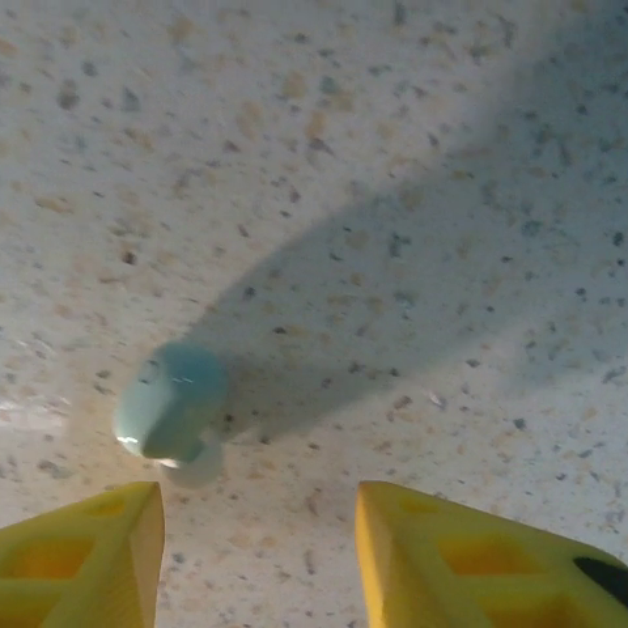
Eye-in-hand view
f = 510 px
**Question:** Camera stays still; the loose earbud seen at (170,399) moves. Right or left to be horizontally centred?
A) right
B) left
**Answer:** A

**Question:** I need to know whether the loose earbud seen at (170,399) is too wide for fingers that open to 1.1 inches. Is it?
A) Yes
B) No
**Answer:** B

